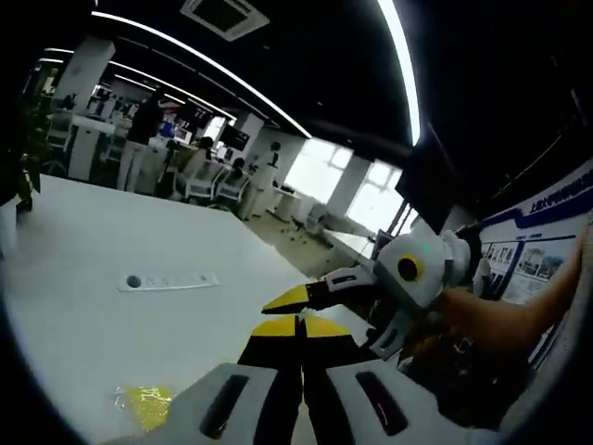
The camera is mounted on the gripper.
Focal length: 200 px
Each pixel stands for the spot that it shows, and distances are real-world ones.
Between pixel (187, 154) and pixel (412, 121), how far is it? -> 3.03 m
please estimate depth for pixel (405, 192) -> 0.72 m
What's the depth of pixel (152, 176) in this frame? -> 2.26 m
